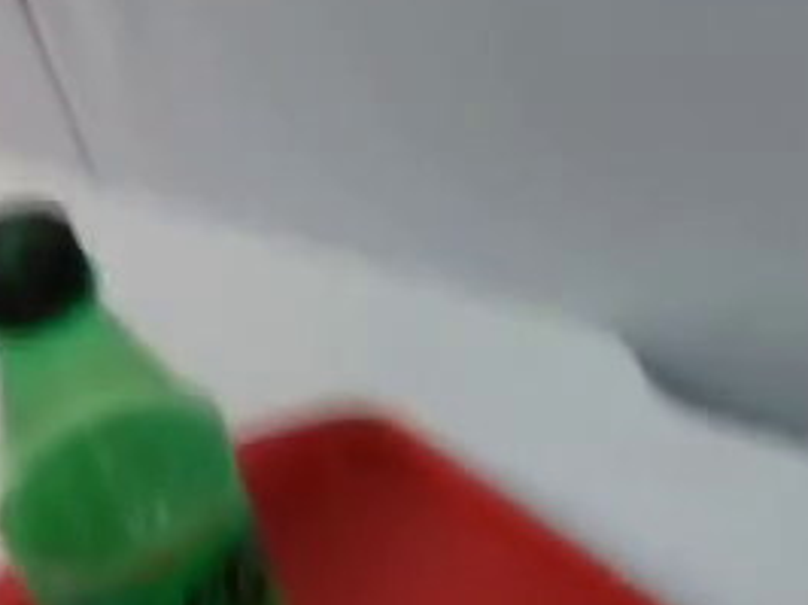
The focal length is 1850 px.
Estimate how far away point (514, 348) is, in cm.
74.0
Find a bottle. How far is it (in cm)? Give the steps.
Location: (129, 536)
Edges: (32, 597), (251, 515)
Size in the image = √((251 - 32)² + (597 - 515)²) = 234 px
Actual size ≈ 5.8 cm
Depth = focal length × actual size / size in the image = 1850 × 5.8 / 234 = 45.9 cm
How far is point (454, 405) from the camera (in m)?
0.721
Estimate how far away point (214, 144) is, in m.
0.778
